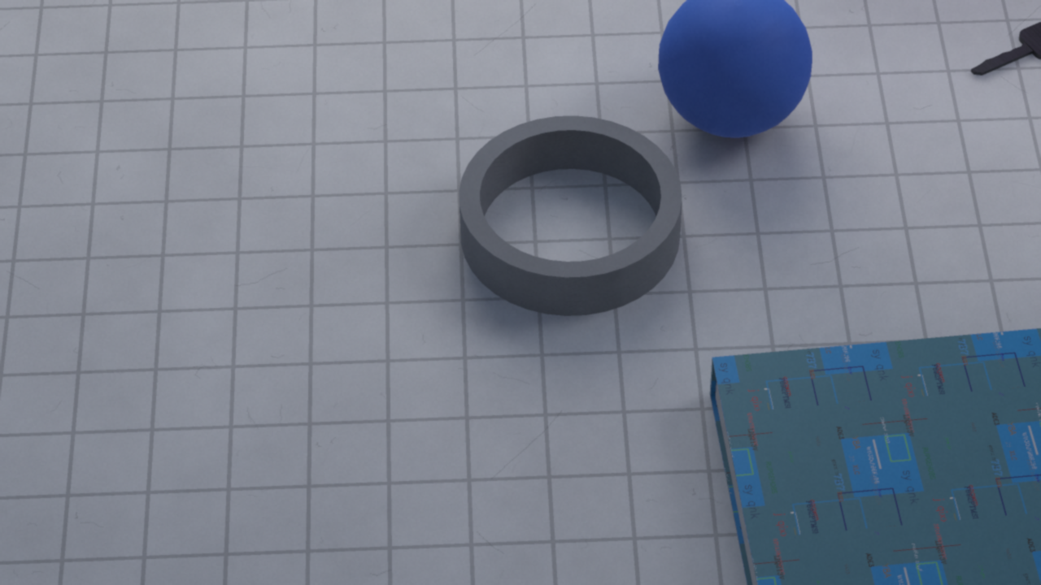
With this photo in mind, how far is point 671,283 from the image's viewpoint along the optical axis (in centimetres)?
115.9

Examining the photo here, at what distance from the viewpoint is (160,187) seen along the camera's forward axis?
47.22 inches

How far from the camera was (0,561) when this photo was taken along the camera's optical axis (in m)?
1.068

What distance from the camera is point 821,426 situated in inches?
42.39

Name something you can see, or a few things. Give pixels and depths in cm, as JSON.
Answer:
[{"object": "ball", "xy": [735, 64], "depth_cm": 116.7}]

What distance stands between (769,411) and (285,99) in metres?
0.286

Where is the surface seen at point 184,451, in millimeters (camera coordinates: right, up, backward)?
(-134, -63, -1103)

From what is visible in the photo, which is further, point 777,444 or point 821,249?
point 821,249

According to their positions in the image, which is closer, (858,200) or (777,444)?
(777,444)

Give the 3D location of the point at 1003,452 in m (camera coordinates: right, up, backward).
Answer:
(0.186, -0.062, -1.067)

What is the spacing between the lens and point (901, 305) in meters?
1.150

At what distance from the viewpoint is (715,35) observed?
46.02 inches

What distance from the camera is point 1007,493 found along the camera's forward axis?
41.50 inches

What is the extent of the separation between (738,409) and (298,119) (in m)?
0.263

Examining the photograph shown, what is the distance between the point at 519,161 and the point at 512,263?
0.233 ft

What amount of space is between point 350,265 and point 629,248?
119mm

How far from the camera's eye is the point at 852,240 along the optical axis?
1.174 m

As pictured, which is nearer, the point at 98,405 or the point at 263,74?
the point at 98,405
